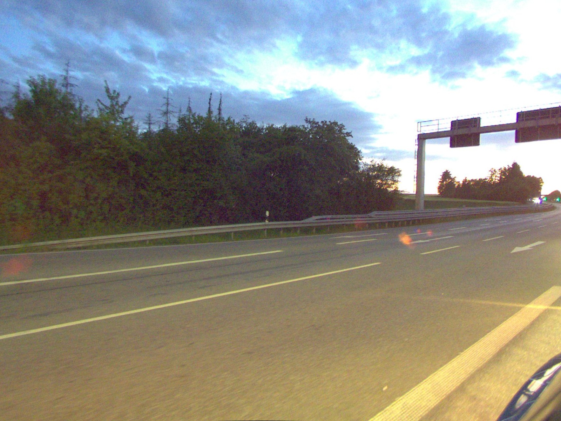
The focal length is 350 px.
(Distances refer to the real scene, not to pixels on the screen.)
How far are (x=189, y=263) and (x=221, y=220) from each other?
11.3 m

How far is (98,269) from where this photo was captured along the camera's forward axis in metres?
8.05

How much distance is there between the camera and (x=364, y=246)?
12.9 meters

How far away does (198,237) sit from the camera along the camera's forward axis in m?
14.4

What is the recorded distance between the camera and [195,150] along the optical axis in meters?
18.7

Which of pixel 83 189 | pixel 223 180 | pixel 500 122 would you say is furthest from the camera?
pixel 500 122

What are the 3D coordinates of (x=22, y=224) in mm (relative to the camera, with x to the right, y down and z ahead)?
(-11068, 590, 14327)

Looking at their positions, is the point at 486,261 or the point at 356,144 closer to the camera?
the point at 486,261

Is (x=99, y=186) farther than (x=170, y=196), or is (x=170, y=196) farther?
(x=170, y=196)

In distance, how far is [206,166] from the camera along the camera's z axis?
21.3m

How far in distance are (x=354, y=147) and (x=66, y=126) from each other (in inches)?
853

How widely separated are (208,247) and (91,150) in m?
8.26

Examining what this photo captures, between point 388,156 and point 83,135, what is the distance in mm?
24171

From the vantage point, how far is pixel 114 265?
338 inches

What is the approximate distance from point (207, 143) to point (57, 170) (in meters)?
7.57

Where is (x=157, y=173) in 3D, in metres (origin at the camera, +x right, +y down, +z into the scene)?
(-6.53, -1.89, 18.04)

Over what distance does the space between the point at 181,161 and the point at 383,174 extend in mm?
19416

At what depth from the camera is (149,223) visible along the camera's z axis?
17.8m

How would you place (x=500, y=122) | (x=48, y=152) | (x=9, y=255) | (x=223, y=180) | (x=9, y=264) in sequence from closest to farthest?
(x=9, y=264)
(x=9, y=255)
(x=48, y=152)
(x=223, y=180)
(x=500, y=122)

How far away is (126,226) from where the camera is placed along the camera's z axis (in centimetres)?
1687

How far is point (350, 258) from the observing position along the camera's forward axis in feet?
32.4

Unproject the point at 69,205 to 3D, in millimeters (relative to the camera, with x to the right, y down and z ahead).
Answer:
(-9620, -236, 15348)

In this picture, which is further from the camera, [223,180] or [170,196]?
[223,180]
